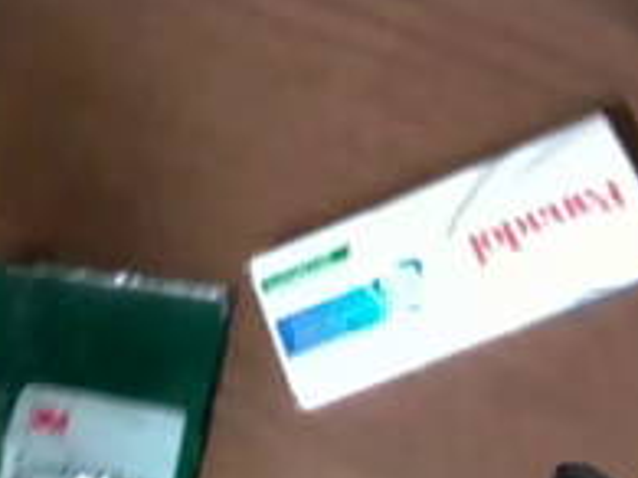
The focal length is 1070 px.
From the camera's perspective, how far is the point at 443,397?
351 mm

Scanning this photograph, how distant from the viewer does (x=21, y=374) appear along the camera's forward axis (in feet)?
1.210

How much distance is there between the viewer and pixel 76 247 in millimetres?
387

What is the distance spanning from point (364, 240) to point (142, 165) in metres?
0.097

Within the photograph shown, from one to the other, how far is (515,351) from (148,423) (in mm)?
122

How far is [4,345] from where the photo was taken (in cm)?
37.4

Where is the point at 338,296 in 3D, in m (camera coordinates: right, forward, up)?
(0.005, 0.339, -0.018)

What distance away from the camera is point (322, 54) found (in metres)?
0.386

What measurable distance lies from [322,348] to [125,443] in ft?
0.249

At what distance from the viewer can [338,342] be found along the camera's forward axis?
1.110 ft

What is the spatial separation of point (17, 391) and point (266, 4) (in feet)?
0.549

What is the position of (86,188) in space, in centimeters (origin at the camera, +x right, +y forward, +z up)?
(-8.8, 39.2, 1.9)

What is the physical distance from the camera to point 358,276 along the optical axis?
0.340 m

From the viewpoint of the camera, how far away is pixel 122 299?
374 mm

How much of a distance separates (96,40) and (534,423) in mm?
213

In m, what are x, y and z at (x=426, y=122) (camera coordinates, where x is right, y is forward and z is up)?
(0.036, 0.372, 0.041)

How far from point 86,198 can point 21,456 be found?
9.7 centimetres

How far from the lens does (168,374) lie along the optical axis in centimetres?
36.2
